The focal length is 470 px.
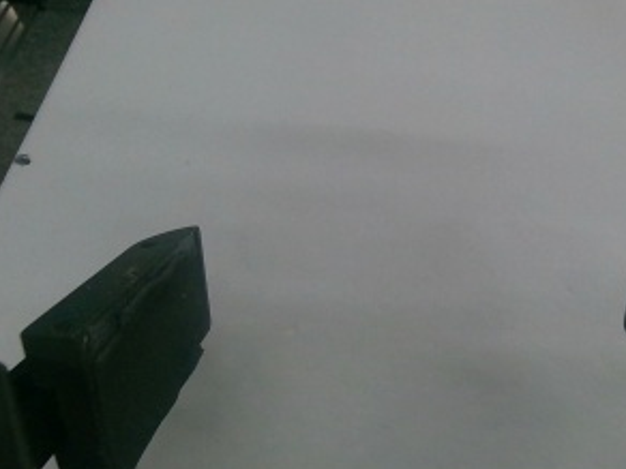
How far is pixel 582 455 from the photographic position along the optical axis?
0.337 feet

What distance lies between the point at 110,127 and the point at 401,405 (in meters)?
0.120

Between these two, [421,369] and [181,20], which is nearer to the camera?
[421,369]

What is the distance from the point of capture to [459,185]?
142 mm

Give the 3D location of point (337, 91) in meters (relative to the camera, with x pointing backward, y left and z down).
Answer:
(-0.162, -0.009, -0.050)

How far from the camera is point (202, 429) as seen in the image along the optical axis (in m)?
0.107

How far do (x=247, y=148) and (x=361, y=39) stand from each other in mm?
67

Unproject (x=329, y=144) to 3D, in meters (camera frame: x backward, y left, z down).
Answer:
(-0.150, -0.006, -0.029)

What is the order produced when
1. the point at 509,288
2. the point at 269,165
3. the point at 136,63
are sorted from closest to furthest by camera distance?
the point at 509,288 → the point at 269,165 → the point at 136,63

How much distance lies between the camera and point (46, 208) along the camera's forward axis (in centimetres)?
13.7

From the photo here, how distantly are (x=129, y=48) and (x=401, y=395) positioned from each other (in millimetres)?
147

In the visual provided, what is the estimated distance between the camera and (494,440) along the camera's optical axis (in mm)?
105

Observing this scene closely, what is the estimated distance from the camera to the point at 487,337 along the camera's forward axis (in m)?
0.117

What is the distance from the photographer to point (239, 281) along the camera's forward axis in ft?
0.412

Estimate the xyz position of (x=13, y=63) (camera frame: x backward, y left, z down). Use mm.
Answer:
(-1201, 706, -409)

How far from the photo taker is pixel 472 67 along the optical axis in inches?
6.68

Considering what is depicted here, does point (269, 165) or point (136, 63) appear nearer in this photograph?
point (269, 165)

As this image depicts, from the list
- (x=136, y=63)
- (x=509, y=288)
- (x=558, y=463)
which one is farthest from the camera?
(x=136, y=63)

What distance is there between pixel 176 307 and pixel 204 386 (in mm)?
38

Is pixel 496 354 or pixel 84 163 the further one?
pixel 84 163

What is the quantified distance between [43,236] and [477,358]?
11.9cm

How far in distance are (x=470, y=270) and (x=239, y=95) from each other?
9.5 centimetres

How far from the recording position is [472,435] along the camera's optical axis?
105 millimetres
